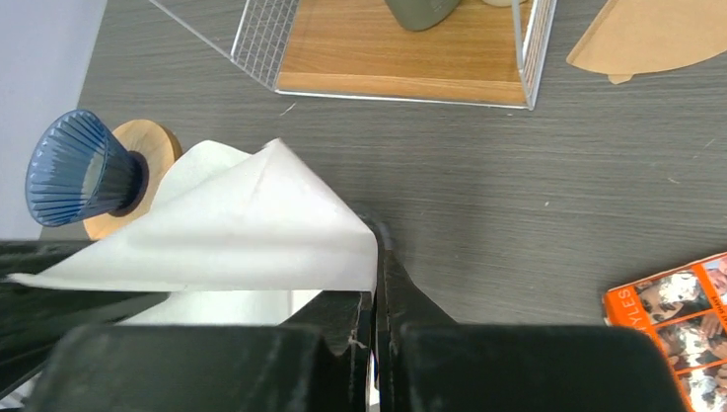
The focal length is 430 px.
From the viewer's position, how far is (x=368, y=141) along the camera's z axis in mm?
455

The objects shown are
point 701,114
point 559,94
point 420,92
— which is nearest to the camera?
point 701,114

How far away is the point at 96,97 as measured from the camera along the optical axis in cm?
69.3

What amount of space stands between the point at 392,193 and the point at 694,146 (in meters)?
0.26

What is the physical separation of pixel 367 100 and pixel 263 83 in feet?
0.42

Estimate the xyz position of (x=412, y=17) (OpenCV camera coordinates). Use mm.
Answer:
(49, -184, 415)

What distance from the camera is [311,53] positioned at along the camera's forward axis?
49.8 cm

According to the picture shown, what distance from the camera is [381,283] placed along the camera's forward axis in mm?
107

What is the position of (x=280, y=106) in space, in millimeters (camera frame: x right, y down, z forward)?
(-99, -119, 518)

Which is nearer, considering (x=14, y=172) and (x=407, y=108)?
(x=407, y=108)

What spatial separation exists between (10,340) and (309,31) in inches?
17.76

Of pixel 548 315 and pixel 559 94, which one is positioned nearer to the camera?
pixel 548 315

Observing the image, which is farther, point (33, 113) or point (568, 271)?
point (33, 113)

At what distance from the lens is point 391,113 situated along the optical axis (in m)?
0.45

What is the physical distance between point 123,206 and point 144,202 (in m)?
0.02

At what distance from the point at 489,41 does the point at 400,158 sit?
0.14 m

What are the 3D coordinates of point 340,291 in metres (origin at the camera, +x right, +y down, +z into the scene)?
(-0.005, 0.020, 0.101)

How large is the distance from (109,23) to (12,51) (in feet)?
0.48

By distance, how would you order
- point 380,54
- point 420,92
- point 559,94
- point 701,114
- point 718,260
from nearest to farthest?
point 718,260 < point 701,114 < point 559,94 < point 420,92 < point 380,54

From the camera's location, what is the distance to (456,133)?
413 mm

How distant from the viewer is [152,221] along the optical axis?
0.13 m

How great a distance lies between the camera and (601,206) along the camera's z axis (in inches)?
13.50

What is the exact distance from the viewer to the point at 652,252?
12.63 inches
